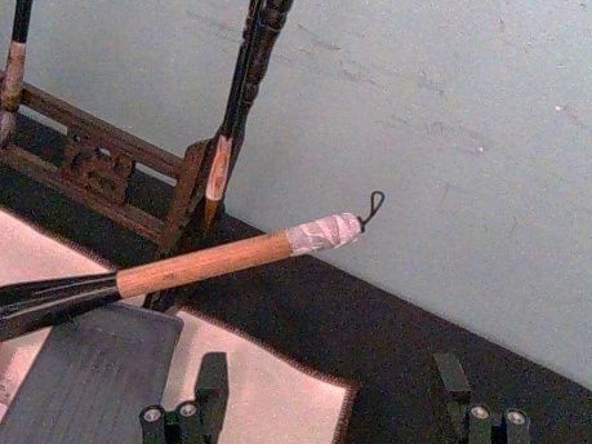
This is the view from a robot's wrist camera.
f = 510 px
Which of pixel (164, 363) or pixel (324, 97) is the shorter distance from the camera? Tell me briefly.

That's pixel (164, 363).

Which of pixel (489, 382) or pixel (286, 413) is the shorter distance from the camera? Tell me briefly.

That's pixel (286, 413).

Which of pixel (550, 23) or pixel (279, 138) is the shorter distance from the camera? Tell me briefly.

That's pixel (550, 23).

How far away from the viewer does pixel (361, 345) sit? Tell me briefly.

It's 39.0 cm away.

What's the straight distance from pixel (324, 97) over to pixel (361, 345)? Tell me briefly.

Just about 20.6 cm.

